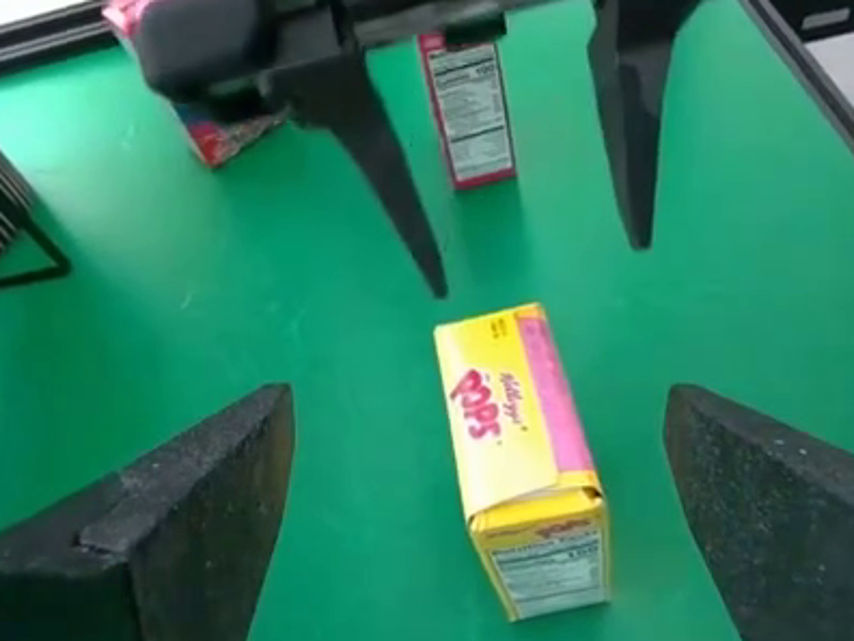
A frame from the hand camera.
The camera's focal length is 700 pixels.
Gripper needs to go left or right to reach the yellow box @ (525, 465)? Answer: It's right for the yellow box.
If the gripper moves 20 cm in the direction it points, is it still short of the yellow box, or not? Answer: no
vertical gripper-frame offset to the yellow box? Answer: Roughly 6.0 cm down.
